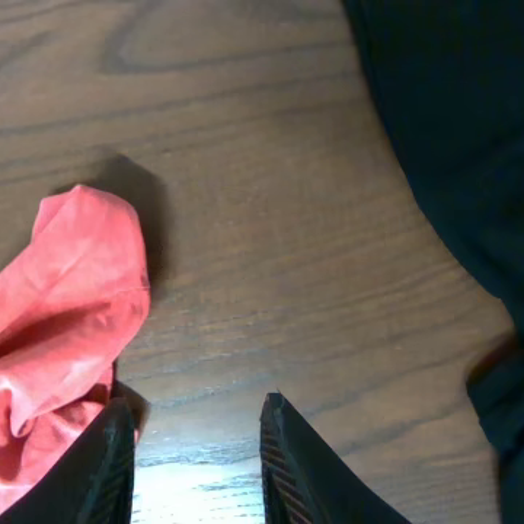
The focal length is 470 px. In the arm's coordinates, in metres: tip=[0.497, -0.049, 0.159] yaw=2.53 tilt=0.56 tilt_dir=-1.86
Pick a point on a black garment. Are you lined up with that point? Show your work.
Black garment: pixel (515, 82)
Going straight down, the gripper lands at: (255, 355)
Error right in the picture ≈ 0.133 m
Error up in the picture ≈ 0.140 m
Picture right, in the arm's axes = (cos(yaw), sin(yaw)) = (cos(2.53), sin(2.53)) = (-0.819, 0.574)
Picture up, in the arm's axes = (-sin(yaw), cos(yaw)) = (-0.574, -0.819)
Move = error right × picture right + error up × picture up = 0.133 × (-0.819, 0.574) + 0.140 × (-0.574, -0.819) = (-0.189, -0.038) m
New position = tip + move = (0.497, -0.049) + (-0.189, -0.038) = (0.308, -0.087) m
Length of the move = √((-0.189)² + (-0.038)²) = 0.193 m
Lined up (within 0.02 m)? 0.193 ≥ 0.02, so no
